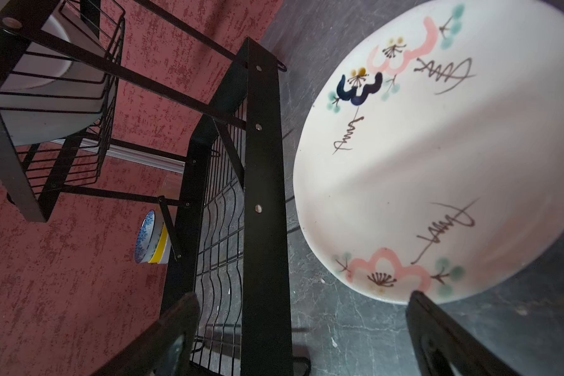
What horizontal-and-vertical displacement aligns the gripper with the plate at (x=452, y=146)?
Right 0.097m; up 0.047m
What's the approach-axis offset to the plate at (x=452, y=146) from the fingertips?
0.066m
